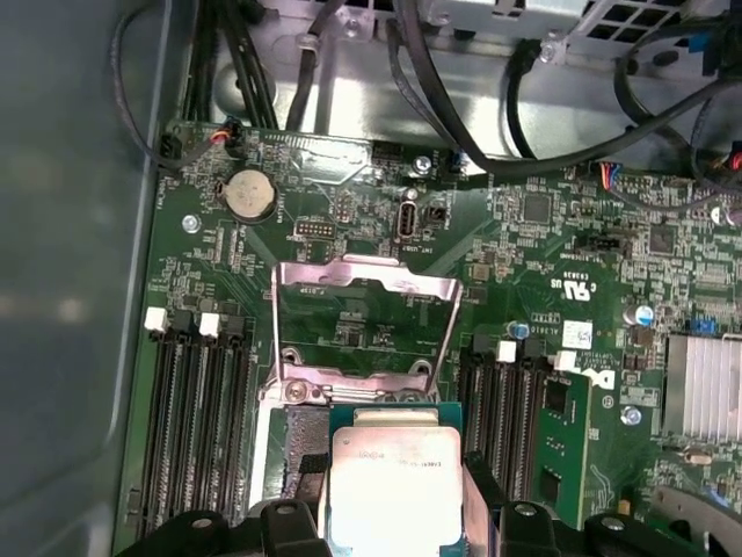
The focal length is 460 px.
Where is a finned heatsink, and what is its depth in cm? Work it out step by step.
Position in the image: (702, 389)
Edges: (701, 439), (708, 338)
Size in pixels = √((708 − 701)² + (439 − 338)²) = 101 px
Actual size ≈ 4.2 cm
Depth = focal length × actual size / size in pixels = 460 × 4.2 / 101 = 19.1 cm
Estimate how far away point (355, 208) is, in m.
0.197
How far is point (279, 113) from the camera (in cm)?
21.3
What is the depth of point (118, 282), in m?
0.175
